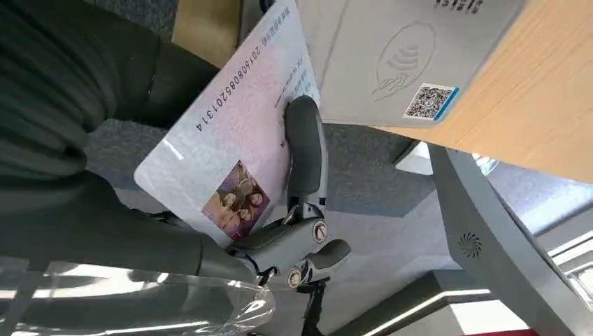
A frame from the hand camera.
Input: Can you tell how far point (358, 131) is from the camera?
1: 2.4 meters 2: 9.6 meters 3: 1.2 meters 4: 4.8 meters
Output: 3
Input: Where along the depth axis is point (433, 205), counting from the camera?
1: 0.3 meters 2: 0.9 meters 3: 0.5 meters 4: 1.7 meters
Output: 4
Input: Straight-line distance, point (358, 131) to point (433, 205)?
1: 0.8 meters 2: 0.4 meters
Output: 1
